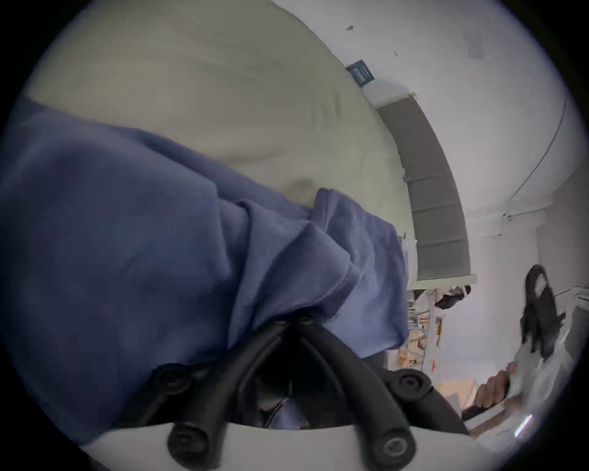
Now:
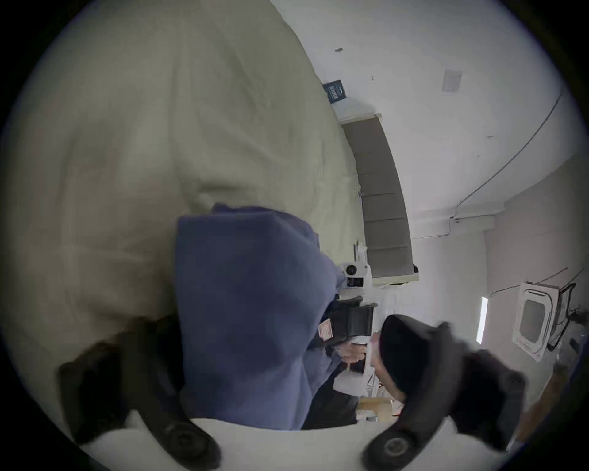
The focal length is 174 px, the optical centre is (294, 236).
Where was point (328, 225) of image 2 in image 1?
[344, 181]
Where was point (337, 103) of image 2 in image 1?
[367, 87]
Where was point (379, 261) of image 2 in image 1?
[431, 258]
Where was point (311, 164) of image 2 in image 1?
[301, 94]
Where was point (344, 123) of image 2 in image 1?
[379, 107]
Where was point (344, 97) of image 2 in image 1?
[372, 78]
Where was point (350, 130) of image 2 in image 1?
[386, 113]
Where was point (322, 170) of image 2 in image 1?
[329, 113]
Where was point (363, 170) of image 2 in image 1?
[405, 153]
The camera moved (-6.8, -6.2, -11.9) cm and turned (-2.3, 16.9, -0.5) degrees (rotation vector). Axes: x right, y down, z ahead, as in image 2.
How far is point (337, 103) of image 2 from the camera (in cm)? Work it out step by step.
Same point in image 1: (367, 87)
Lens distortion: too large to triangulate
Depth by eye ≈ 98.9 cm
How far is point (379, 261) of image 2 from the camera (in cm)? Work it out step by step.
Same point in image 1: (431, 258)
Lens distortion: too large to triangulate
Depth by eye ≈ 91.0 cm
